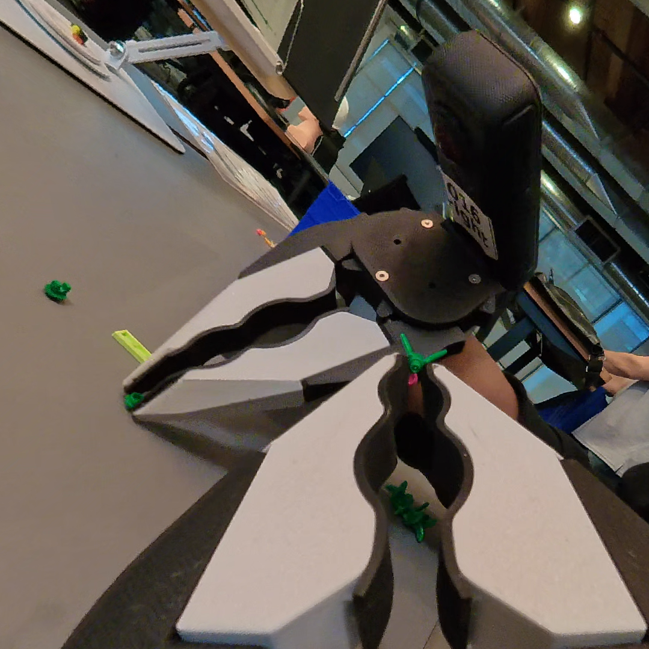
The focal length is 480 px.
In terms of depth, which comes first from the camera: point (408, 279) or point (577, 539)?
Point (577, 539)
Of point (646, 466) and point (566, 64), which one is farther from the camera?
Point (566, 64)
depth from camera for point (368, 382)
118 mm
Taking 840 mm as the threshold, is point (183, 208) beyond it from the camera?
Nope
